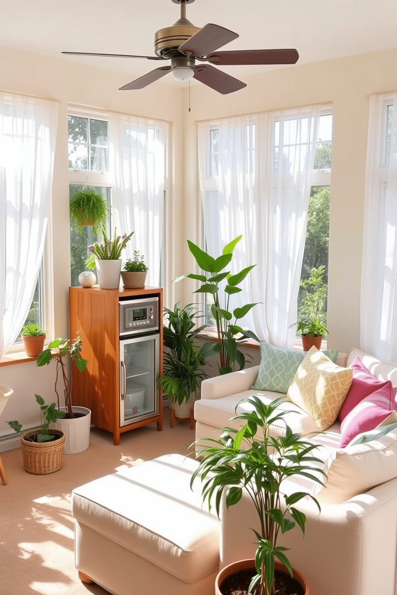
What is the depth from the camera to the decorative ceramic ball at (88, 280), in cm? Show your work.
Opposite edges: (78, 279), (96, 279)
Real size across the view ≈ 14.5 cm
Size in pixels = 96 − 78 = 18 px
Focal length ≈ 600 px
Distance from the camera = focal length × real size ÷ size in pixels = 600 × 14.5 ÷ 18 = 483.3 cm
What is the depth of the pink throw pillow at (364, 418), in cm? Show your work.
Opposite edges: (389, 381), (339, 447)
Real size across the view ≈ 43.1 cm
Size in pixels = √((389 − 339)² + (447 − 381)²) = 83 px
Distance from the camera = focal length × real size ÷ size in pixels = 600 × 43.1 ÷ 83 = 311.6 cm
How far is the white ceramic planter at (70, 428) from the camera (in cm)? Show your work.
Opposite edges: (73, 406), (72, 453)
Real size across the view ≈ 35.5 cm
Size in pixels = √((73 − 72)² + (453 − 406)²) = 47 px
Distance from the camera = focal length × real size ÷ size in pixels = 600 × 35.5 ÷ 47 = 453.2 cm
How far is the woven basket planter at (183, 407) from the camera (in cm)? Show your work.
Opposite edges: (171, 401), (195, 401)
Real size across the view ≈ 20.7 cm
Size in pixels = 195 − 171 = 24 px
Distance from the camera = focal length × real size ÷ size in pixels = 600 × 20.7 ÷ 24 = 517.5 cm
